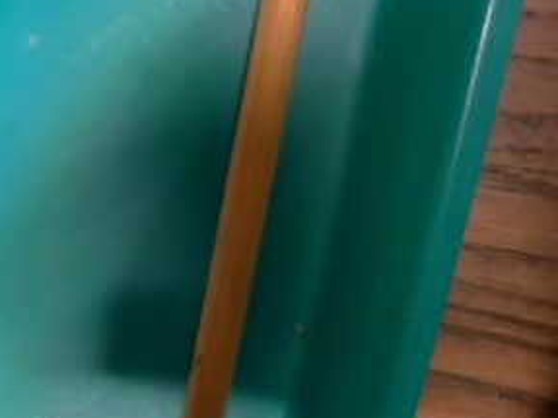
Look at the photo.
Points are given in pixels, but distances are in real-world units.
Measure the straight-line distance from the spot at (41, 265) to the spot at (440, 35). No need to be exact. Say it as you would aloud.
seven centimetres
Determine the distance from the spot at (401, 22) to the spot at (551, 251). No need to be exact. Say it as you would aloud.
four centimetres
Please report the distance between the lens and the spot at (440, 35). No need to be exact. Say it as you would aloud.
ten centimetres
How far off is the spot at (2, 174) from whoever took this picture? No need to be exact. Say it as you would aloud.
ten centimetres
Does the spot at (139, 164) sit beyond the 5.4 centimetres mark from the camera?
yes
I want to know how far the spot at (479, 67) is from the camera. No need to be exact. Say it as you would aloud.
nine centimetres
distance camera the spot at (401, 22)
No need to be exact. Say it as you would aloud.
ten centimetres
